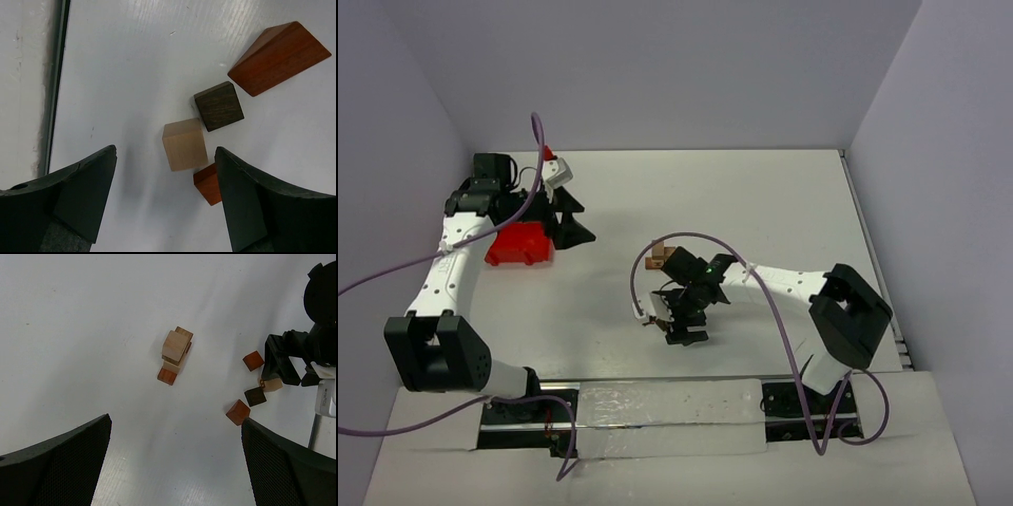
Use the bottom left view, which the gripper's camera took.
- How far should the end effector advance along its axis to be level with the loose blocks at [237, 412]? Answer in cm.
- 14.2 centimeters.
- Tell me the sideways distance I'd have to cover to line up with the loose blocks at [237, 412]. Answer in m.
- Right 0.095 meters.
